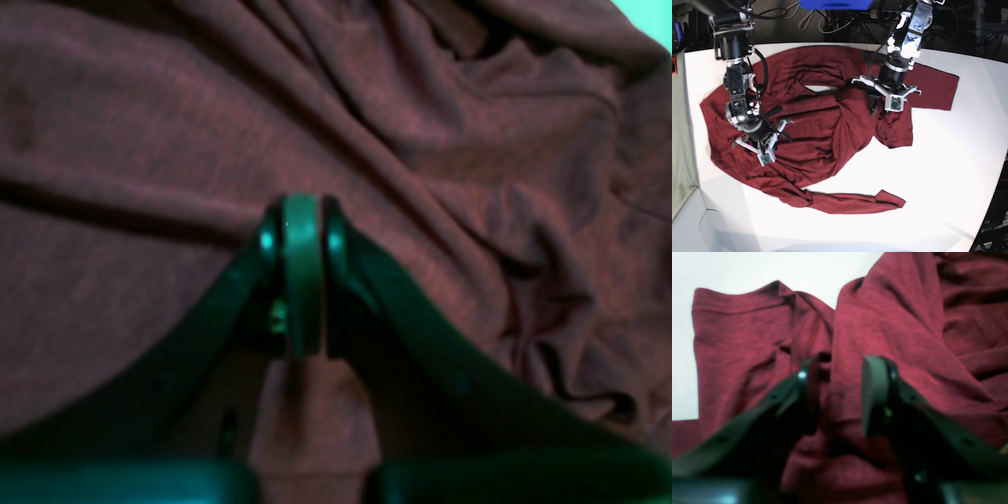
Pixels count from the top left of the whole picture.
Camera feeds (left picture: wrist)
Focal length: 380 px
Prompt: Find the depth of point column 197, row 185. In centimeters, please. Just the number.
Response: 12.2

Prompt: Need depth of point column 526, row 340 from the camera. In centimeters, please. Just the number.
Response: 14.4

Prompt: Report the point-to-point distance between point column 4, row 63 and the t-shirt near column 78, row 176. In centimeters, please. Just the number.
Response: 4.0

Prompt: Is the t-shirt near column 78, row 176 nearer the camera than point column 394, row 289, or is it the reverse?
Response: point column 394, row 289

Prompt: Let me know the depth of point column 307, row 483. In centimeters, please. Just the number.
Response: 11.8

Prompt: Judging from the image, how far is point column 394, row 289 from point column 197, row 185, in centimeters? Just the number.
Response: 7.8

